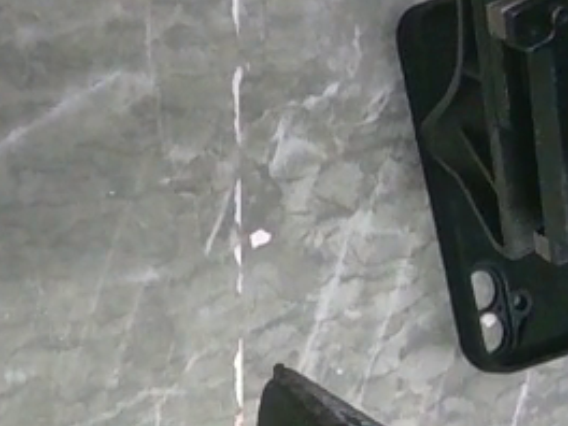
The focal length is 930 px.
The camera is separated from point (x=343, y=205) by 14.6in.
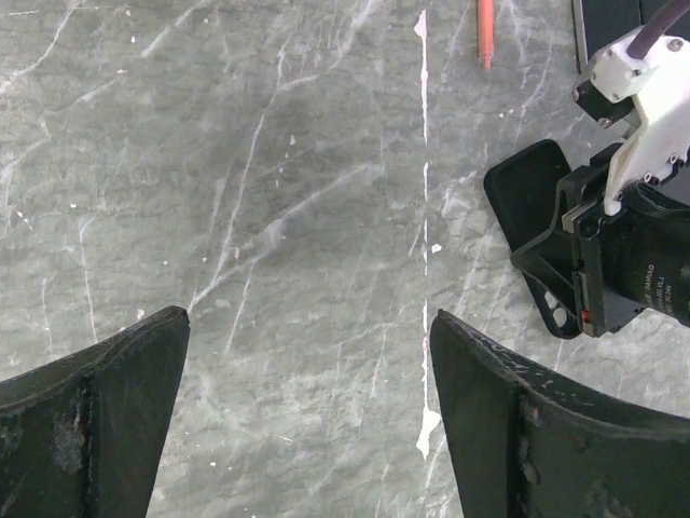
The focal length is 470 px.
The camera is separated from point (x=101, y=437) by 3.6in.
